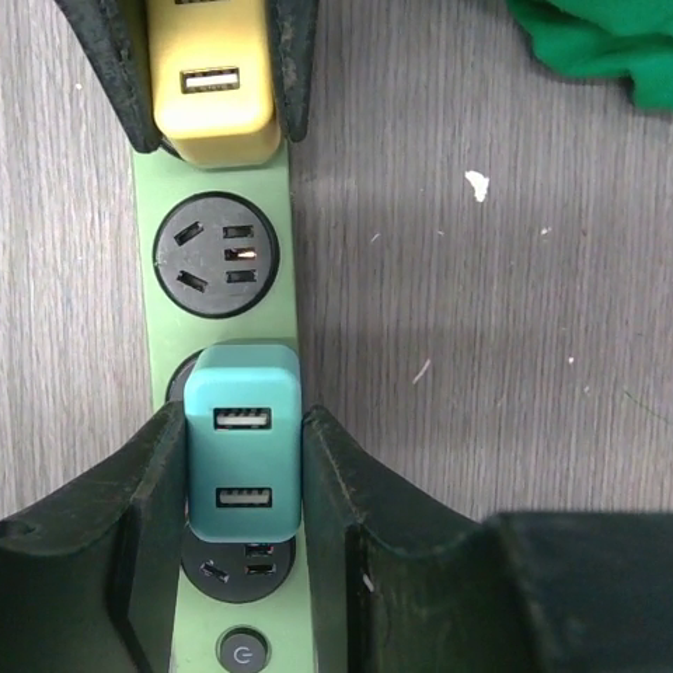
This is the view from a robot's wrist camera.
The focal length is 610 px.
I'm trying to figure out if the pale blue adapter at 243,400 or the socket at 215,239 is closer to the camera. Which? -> Pretty sure it's the pale blue adapter.
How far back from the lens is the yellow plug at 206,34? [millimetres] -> I'd say 123 mm.
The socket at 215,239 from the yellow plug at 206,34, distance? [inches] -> roughly 2.3 in
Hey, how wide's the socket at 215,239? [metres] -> 0.035 m wide.
